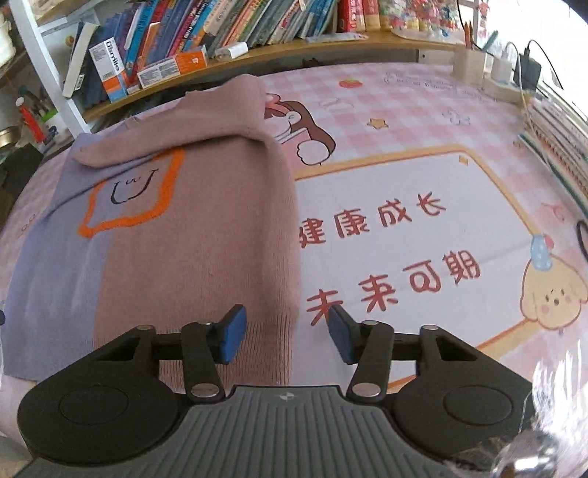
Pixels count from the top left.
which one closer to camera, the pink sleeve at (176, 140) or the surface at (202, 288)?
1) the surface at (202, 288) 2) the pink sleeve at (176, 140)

1) the surface at (202, 288)

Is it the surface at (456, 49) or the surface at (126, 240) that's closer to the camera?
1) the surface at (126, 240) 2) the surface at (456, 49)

1) the surface at (126, 240)

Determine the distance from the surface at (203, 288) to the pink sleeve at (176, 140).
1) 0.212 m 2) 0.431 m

1) 0.212 m

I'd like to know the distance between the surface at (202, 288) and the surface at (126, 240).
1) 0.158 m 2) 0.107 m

2) 0.107 m

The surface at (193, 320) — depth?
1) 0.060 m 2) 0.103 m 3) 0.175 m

3) 0.175 m

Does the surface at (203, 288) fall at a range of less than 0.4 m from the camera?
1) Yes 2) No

1) Yes

